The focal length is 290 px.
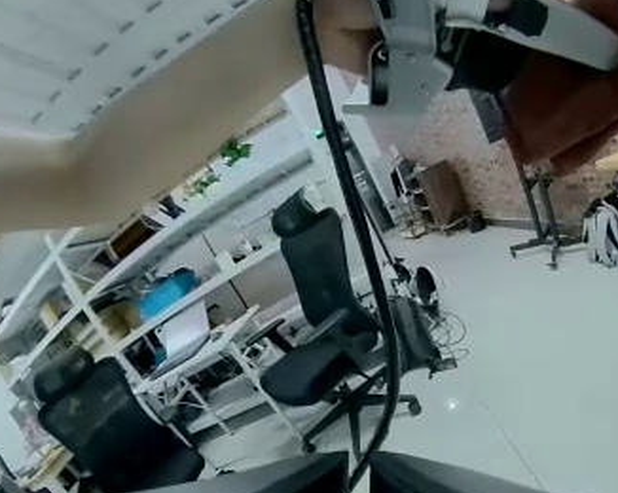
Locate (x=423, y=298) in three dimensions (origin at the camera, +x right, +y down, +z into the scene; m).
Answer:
(0.704, 0.304, 1.653)

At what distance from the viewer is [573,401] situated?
0.54 metres

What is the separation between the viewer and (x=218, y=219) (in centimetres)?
198.8

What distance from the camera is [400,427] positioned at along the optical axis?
93.3cm

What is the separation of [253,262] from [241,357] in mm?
511

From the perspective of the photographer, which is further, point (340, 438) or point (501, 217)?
point (501, 217)

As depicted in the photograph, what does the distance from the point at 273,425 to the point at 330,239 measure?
3.797ft

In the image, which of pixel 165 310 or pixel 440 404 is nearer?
pixel 440 404

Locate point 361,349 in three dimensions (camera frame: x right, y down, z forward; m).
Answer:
(0.187, 0.376, 0.991)

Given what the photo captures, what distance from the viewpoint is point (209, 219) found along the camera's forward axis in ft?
6.03

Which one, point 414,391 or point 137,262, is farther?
point 137,262

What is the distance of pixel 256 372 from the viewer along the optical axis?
1.29m

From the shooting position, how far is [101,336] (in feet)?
5.64

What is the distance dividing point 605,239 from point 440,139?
81.34 inches

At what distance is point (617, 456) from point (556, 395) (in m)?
0.28

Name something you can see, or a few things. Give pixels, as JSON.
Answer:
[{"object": "hanging black cable", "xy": [351, 198]}]

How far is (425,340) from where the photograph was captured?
47.97 inches

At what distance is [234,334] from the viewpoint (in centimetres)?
126.5
